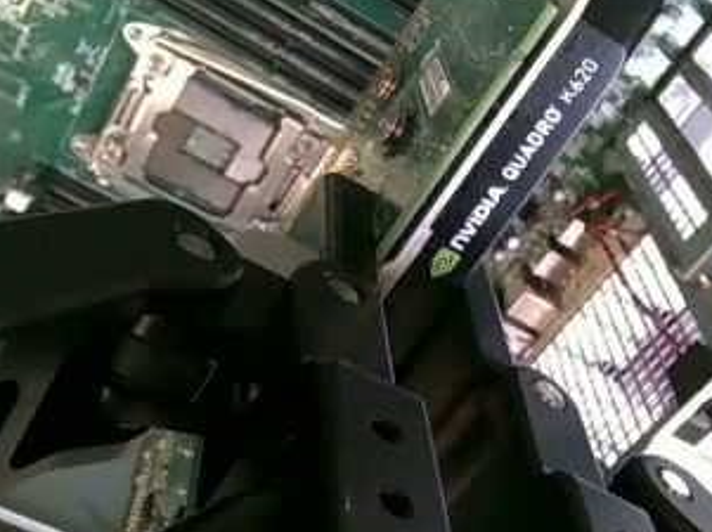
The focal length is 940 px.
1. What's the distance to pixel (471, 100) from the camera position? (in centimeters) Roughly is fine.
Approx. 13 cm.
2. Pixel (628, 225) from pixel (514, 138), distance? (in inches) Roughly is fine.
Approx. 11 in.
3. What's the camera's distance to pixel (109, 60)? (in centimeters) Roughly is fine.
Approx. 38 cm.
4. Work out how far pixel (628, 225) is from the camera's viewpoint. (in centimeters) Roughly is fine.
Approx. 38 cm.
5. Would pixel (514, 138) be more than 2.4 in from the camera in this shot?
Yes.
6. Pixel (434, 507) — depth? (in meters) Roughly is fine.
Approx. 0.08 m.
